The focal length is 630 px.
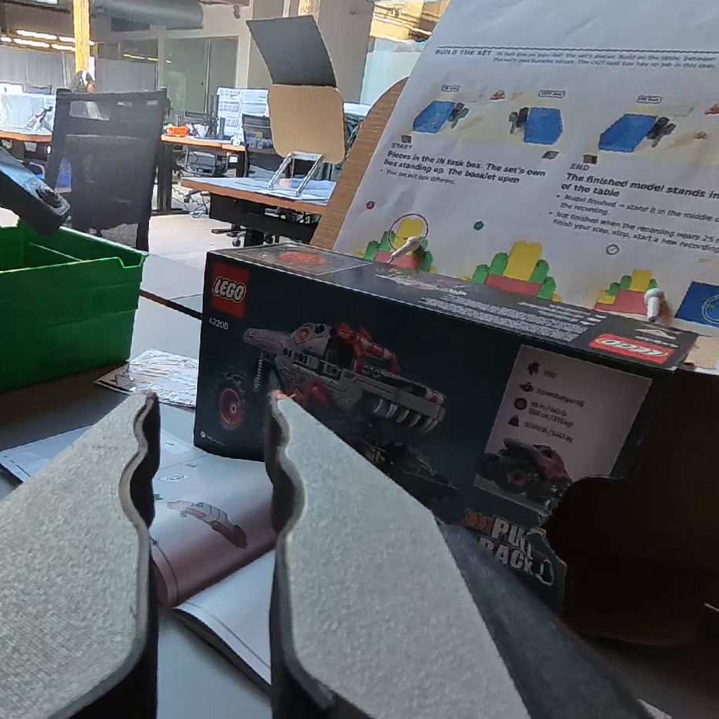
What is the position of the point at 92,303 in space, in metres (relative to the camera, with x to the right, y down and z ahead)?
(-0.232, -0.045, 0.508)

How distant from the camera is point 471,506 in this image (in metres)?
0.347

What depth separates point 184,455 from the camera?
1.389 ft

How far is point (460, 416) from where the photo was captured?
341 mm

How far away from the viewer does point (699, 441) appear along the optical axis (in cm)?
34.0

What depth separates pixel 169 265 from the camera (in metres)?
0.986

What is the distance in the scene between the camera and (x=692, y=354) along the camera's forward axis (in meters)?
0.324

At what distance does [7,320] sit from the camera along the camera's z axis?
0.446 meters

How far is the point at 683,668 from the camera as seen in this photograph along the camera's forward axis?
330 millimetres

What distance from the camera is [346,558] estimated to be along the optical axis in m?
0.087
